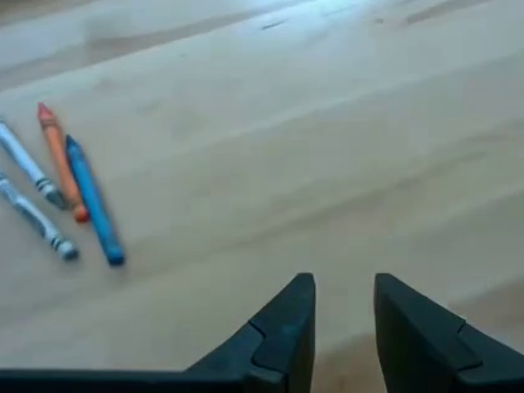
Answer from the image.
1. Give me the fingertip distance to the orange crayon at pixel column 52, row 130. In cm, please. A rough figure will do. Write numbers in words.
Twenty-three centimetres
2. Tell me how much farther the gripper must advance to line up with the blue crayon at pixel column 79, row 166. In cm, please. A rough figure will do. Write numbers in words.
Fourteen centimetres
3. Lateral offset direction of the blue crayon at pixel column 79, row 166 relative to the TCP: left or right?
Left
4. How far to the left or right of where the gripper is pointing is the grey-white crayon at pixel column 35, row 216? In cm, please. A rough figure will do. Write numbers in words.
Left: seventeen centimetres
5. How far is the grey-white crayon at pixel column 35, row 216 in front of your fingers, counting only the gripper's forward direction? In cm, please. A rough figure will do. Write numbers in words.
Twelve centimetres
